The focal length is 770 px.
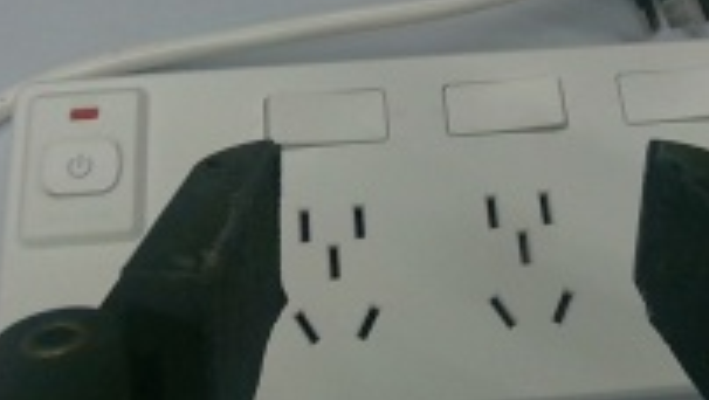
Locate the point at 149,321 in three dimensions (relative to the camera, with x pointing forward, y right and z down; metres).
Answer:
(0.072, -0.019, 0.011)

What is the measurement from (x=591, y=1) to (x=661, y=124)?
0.056 m

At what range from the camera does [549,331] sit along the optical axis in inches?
6.71

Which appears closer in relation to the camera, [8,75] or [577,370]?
[577,370]

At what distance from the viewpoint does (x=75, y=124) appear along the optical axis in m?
0.186

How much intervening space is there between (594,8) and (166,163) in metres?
0.131

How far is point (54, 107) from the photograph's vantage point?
18.8 centimetres

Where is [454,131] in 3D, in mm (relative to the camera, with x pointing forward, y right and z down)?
(184, 24, -17)

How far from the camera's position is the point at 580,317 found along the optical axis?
171mm

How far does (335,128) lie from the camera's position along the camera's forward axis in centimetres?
18.5

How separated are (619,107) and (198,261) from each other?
0.140m

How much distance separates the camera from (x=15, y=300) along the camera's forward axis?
0.178 m

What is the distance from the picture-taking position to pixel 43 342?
0.230 ft

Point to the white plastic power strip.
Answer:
(630, 314)

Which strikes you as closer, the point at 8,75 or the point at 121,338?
the point at 121,338

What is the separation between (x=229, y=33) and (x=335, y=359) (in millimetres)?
92

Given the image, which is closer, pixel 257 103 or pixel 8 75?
pixel 257 103

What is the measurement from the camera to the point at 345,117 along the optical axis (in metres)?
0.186
